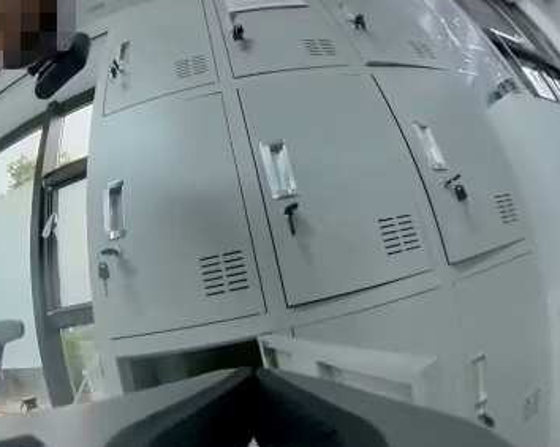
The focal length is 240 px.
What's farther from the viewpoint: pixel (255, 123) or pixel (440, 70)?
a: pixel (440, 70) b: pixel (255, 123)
a
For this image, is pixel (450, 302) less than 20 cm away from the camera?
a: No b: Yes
a
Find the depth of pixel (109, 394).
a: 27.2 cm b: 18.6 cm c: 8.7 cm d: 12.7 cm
a
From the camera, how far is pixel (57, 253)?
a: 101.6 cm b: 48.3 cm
a
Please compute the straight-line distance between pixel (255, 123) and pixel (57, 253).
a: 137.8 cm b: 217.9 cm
a
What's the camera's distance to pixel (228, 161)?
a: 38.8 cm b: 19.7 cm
a
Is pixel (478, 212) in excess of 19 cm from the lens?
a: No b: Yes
b
